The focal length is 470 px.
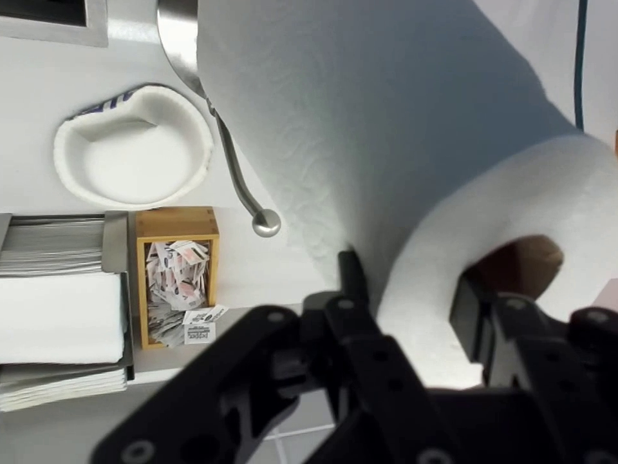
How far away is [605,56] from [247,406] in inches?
28.20

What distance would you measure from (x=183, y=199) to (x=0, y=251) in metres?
0.19

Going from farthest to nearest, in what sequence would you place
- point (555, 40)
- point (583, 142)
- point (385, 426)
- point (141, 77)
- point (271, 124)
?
point (555, 40) > point (141, 77) > point (271, 124) > point (583, 142) > point (385, 426)

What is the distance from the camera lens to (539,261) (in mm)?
145

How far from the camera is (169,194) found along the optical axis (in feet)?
1.69

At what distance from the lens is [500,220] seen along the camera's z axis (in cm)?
13.1

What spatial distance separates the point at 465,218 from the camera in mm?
127

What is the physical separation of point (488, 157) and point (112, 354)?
1.661 feet

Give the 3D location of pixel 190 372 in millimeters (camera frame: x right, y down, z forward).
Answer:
(-25, 30, 99)

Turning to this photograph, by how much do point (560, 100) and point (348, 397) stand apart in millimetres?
678

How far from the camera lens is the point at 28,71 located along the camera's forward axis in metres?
0.44

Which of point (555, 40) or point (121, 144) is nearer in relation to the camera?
point (121, 144)

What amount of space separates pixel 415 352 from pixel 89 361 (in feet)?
1.54

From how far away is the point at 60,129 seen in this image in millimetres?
465

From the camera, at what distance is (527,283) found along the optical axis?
15.0 cm

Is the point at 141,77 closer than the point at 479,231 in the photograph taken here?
No

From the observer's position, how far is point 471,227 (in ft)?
0.43

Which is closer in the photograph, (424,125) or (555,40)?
(424,125)

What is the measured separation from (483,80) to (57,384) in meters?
0.53

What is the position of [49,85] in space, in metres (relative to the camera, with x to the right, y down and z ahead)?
(-0.245, -0.138, 0.449)

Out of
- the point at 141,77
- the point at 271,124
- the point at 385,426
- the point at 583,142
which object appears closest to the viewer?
the point at 385,426

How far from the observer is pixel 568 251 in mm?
142

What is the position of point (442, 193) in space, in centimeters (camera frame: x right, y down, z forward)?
(3.5, -1.0, 12.2)
